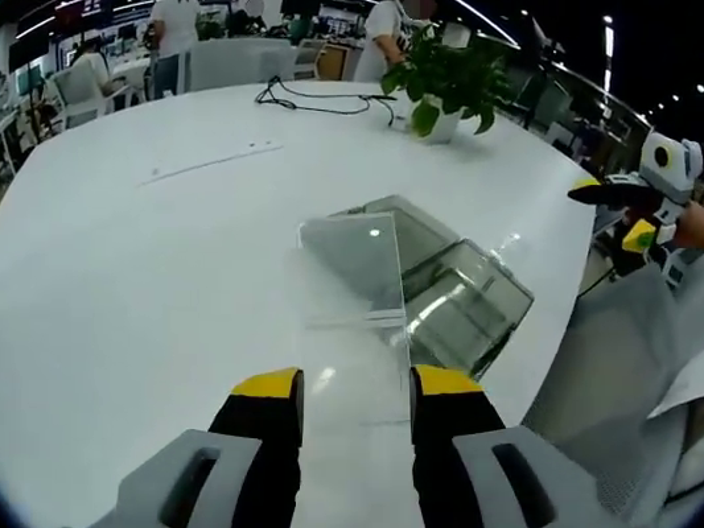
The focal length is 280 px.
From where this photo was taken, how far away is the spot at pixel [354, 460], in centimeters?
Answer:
Estimated at 17.7cm.
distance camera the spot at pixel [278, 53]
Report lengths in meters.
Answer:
Looks like 0.899m.
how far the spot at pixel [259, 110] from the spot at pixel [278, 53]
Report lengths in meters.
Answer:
Close to 0.550m.
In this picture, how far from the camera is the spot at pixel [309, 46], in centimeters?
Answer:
Looks like 209.2cm.
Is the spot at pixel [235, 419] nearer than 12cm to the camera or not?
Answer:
yes
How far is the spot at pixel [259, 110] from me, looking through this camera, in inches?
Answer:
Estimated at 24.9in.
